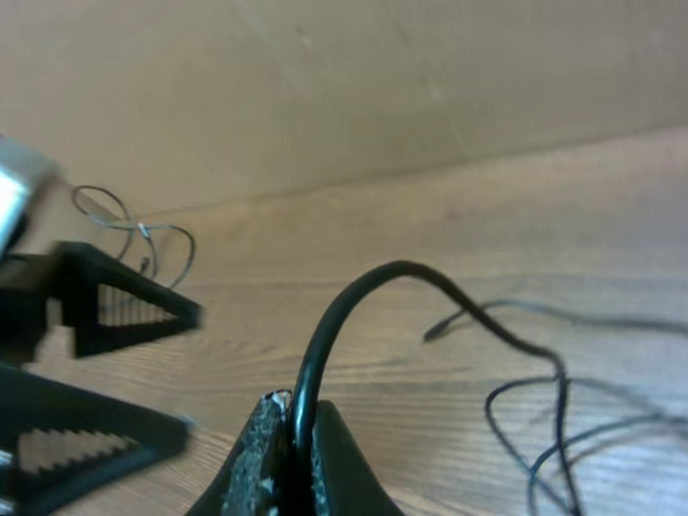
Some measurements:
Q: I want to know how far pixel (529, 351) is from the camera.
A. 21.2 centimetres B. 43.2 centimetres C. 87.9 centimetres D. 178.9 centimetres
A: B
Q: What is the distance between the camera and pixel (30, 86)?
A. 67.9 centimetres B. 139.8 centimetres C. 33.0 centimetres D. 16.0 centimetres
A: A
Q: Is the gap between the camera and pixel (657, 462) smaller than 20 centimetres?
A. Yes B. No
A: B
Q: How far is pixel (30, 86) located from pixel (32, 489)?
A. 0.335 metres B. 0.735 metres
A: B
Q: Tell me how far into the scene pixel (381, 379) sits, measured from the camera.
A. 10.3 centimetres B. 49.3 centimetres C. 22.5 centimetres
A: B
